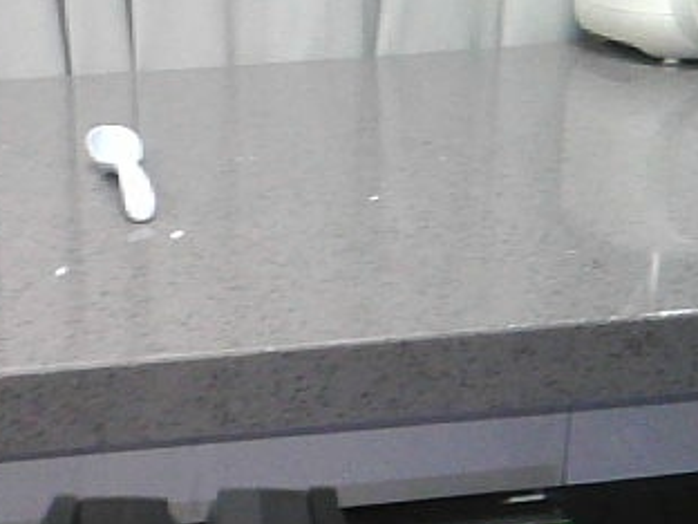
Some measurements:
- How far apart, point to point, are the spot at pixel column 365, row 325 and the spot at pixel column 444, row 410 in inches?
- That's roughly 2 inches.
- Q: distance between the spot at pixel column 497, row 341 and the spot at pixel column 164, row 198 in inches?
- Straight line: 10 inches.
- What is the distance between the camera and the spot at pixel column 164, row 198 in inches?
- Maybe 26 inches.
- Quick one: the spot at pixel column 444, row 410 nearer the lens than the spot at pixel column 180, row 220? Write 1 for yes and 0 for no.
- 1
